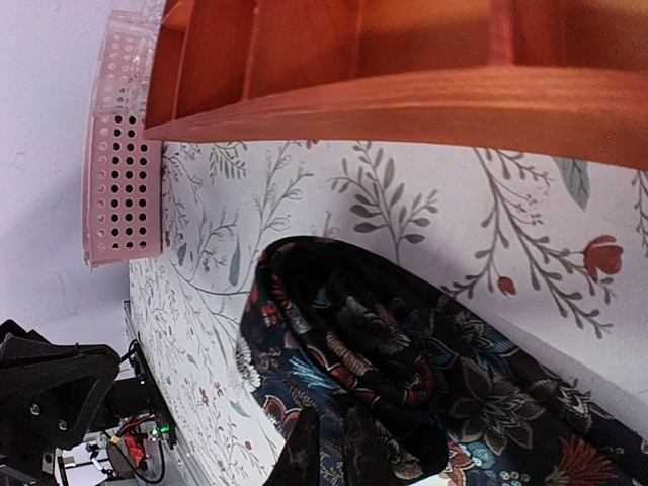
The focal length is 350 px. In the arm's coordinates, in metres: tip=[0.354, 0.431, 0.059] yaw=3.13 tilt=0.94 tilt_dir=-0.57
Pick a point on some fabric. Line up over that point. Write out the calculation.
Fabric: at (342, 329)
Spot straight below the gripper: (330, 417)
Error right in the picture ≈ -0.006 m, ignoring height (the point only appears right of the landing spot because of the viewpoint)
Error up in the picture ≈ 0.025 m
Picture right, in the arm's axes = (cos(yaw), sin(yaw)) = (cos(3.13), sin(3.13)) = (-1.000, 0.012)
Picture up, in the arm's axes = (-sin(yaw), cos(yaw)) = (-0.012, -1.000)
Move = error right × picture right + error up × picture up = -0.006 × (-1.000, 0.012) + 0.025 × (-0.012, -1.000) = (0.006, -0.025) m
New position = tip + move = (0.354, 0.431) + (0.006, -0.025) = (0.360, 0.406) m
Distance to move = √(0.006² + (-0.025)²) = 0.026 m
Lined up to begin with (within 0.02 m)? 0.026 ≥ 0.02, so no
